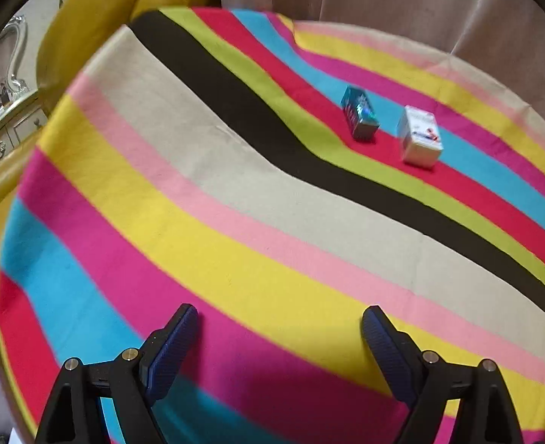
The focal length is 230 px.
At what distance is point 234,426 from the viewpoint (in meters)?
0.076

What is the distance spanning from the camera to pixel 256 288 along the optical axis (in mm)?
129

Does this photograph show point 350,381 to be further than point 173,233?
No

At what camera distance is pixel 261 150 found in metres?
0.203

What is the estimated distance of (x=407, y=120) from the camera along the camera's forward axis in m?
0.220

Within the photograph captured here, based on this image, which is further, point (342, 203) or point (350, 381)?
point (342, 203)

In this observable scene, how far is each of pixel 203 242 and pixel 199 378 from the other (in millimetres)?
86

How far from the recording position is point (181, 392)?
8.6 centimetres

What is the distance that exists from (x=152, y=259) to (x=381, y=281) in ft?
0.488

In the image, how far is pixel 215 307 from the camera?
11.9 cm

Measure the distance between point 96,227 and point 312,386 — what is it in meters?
0.179

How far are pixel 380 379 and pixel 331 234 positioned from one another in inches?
3.90

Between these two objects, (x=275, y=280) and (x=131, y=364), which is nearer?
(x=131, y=364)

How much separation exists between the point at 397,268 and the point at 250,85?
0.689 ft

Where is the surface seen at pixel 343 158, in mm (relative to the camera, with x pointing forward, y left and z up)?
(223, -71, 65)

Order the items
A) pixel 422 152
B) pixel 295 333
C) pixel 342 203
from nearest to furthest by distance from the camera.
pixel 295 333 → pixel 342 203 → pixel 422 152

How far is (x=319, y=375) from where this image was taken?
9.5cm

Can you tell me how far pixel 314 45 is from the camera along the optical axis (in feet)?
0.994

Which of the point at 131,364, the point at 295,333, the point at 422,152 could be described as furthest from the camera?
the point at 422,152

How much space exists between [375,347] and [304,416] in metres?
0.047

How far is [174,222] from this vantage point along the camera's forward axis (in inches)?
6.24

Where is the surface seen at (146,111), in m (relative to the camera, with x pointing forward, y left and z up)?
(0.158, 0.105, 0.093)

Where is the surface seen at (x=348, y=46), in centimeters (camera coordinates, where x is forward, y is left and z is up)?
(28.3, -11.9, 28.6)
